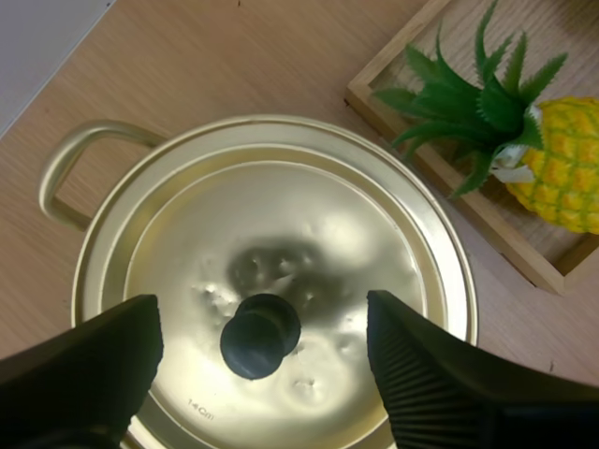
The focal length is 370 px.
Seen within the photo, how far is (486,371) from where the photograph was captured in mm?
63

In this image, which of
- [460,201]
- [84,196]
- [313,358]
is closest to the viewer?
[313,358]

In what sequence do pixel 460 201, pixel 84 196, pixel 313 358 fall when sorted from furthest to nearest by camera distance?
pixel 84 196 → pixel 460 201 → pixel 313 358

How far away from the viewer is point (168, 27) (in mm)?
223

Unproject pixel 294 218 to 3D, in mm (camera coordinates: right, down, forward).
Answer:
(-5, -2, 150)

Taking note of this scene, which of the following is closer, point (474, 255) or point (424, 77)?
point (424, 77)

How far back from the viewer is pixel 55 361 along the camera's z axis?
69 millimetres

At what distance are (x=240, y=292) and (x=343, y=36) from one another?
0.162 m

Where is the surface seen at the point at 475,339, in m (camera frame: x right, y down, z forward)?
(0.069, 0.047, 0.146)

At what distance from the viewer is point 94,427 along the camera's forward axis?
0.264 feet

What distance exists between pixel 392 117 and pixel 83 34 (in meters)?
0.199

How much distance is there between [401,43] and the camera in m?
0.191

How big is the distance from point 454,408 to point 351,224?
94 millimetres

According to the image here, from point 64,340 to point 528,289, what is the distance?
0.759 feet

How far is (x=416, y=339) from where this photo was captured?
0.080 m

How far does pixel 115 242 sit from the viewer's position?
0.505 ft

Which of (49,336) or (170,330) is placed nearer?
(170,330)

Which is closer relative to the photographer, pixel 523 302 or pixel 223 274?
pixel 223 274

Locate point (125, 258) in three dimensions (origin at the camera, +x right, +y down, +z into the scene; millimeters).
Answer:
(-78, 15, 158)

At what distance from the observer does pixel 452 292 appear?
0.479 feet

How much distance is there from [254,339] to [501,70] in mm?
194

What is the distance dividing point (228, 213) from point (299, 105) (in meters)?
0.098

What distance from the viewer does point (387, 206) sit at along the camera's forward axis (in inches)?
5.83
